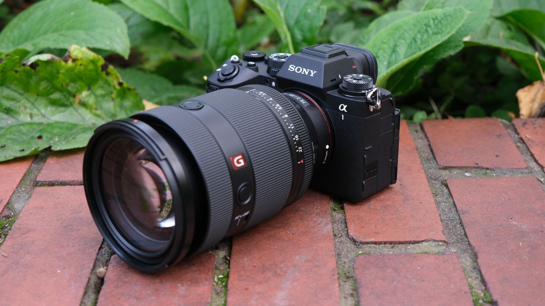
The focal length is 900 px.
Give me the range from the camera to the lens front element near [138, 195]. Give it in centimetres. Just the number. 55.8
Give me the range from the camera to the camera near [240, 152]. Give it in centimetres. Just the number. 54.4
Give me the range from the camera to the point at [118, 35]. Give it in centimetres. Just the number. 71.7
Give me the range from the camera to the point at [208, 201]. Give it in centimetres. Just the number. 52.6
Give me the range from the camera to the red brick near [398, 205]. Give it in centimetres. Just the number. 62.9
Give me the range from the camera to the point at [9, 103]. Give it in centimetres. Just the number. 72.2
